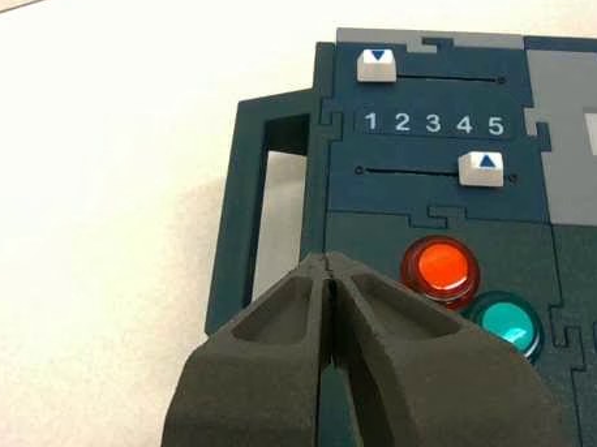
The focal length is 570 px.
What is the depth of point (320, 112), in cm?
28.1
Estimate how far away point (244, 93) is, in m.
0.338
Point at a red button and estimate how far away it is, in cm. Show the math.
Position in the image: (439, 269)
Endpoints: (407, 250), (478, 287)
Size in the image = √((478 - 407)² + (287 - 250)²) = 80 px
True size ≈ 3.2 cm
Depth = focal length · true size / size in the image = 570 · 3.2 / 80 = 22.8 cm
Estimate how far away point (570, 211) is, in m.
0.252
